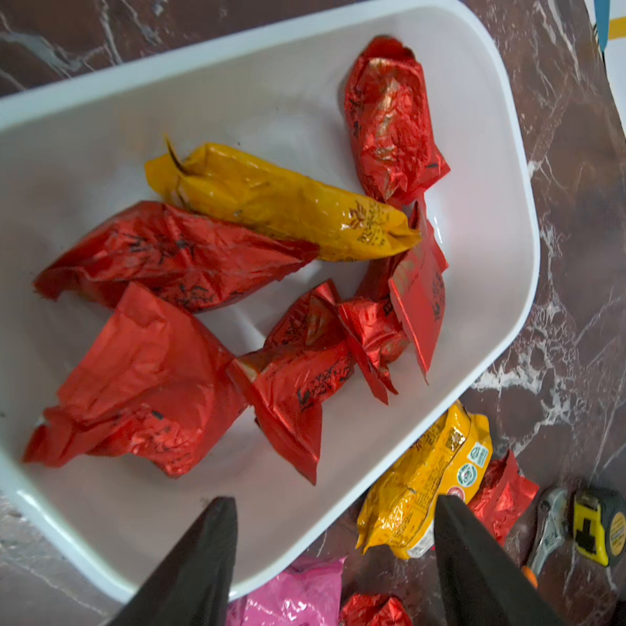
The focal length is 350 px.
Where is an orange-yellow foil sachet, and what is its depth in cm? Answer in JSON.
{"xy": [226, 185], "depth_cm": 11.6}
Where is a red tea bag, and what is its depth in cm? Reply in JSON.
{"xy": [197, 259], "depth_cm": 12.7}
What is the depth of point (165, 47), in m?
0.157
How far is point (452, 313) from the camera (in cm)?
23.0
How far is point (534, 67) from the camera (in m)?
0.290
